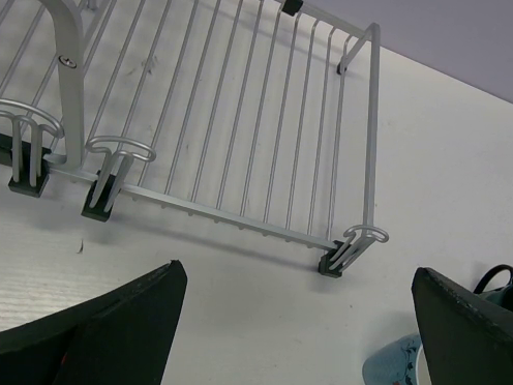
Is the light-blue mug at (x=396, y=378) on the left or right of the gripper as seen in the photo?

right

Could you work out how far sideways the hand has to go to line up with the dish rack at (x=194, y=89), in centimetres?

13.3 to the left

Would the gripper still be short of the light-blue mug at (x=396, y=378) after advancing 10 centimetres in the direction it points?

No.

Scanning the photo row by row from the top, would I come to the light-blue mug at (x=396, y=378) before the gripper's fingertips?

No.

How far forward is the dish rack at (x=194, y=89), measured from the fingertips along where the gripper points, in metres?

0.327

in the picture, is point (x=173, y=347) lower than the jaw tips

Yes.

